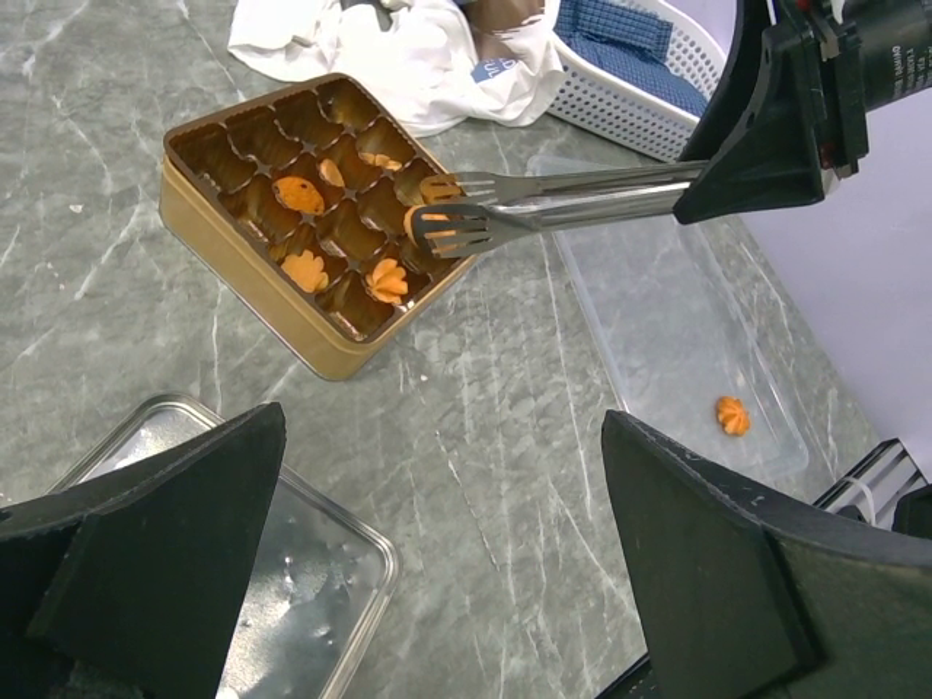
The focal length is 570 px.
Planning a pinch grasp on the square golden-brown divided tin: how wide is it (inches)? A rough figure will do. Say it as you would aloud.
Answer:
Seven inches
